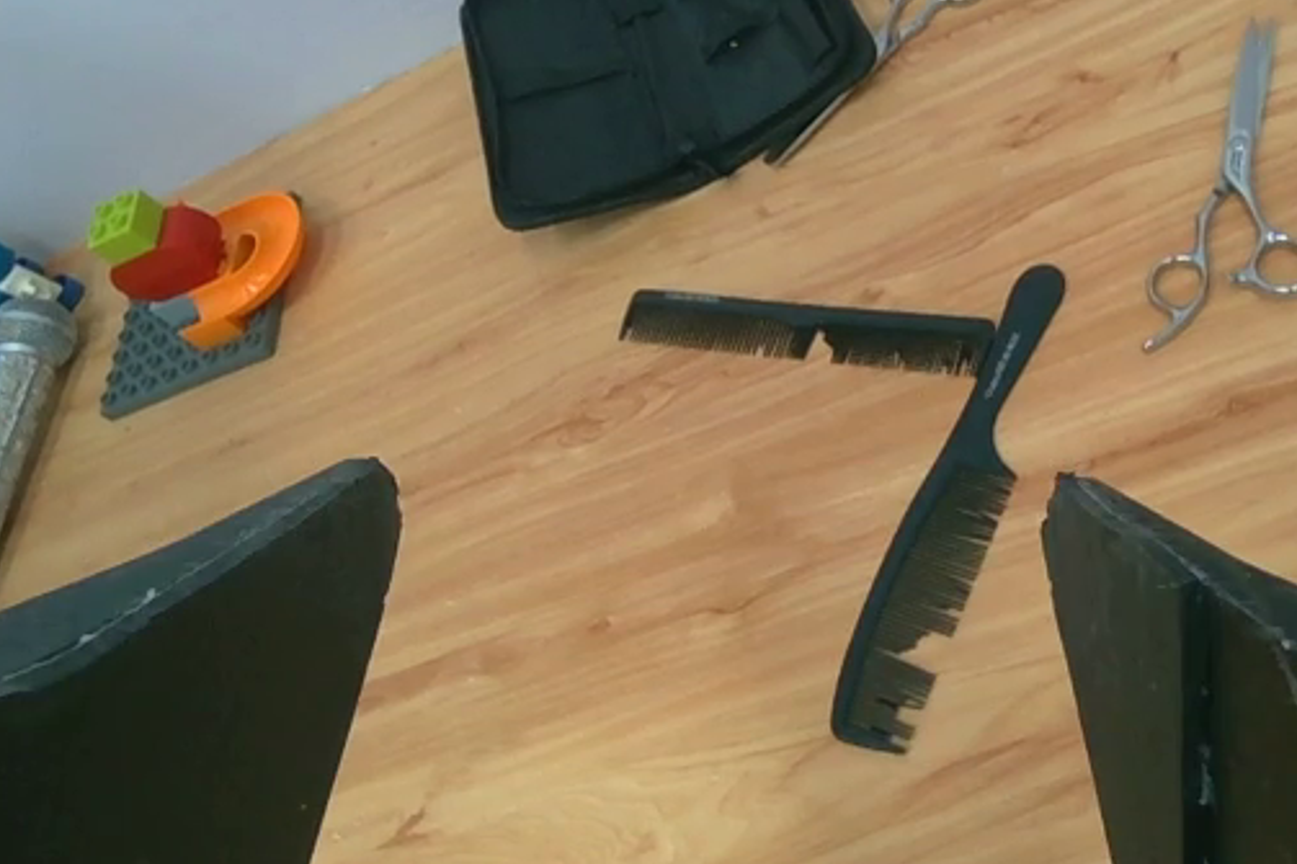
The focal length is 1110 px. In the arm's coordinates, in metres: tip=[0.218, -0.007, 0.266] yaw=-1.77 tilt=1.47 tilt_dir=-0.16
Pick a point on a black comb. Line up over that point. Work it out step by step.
Black comb: pixel (934, 555)
Spot straight below the gripper: (1063, 830)
Offset right in the image ~ -0.033 m
Offset up in the image ~ 0.098 m
Image right, in the arm's axes = (cos(yaw), sin(yaw)) = (cos(-1.77), sin(-1.77)) = (-0.198, -0.980)
Image up, in the arm's axes = (-sin(yaw), cos(yaw)) = (0.980, -0.198)
Move = offset right * image right + offset up * image up = -0.033 * (-0.198, -0.980) + 0.098 * (0.980, -0.198) = (0.103, 0.013) m
New position = tip + move = (0.218, -0.007) + (0.103, 0.013) = (0.321, 0.006) m
Length of the move = sqrt(0.103**2 + 0.013**2) = 0.104 m
Lined up before the move (within 0.02 m)? 0.104 >= 0.02, so no
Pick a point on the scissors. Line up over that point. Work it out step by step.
Scissors: pixel (1251, 76)
Spot straight below the gripper: (1063, 830)
Offset right in the image ~ 0.122 m
Offset up in the image ~ 0.287 m
Image right, in the arm's axes = (cos(yaw), sin(yaw)) = (cos(-1.77), sin(-1.77)) = (-0.198, -0.980)
Image up, in the arm's axes = (-sin(yaw), cos(yaw)) = (0.980, -0.198)
Move = offset right * image right + offset up * image up = 0.122 * (-0.198, -0.980) + 0.287 * (0.980, -0.198) = (0.257, -0.176) m
New position = tip + move = (0.218, -0.007) + (0.257, -0.176) = (0.475, -0.183) m
Length of the move = sqrt(0.257**2 + (-0.176)**2) = 0.311 m
Lined up before the move (within 0.02 m)? 0.311 >= 0.02, so no
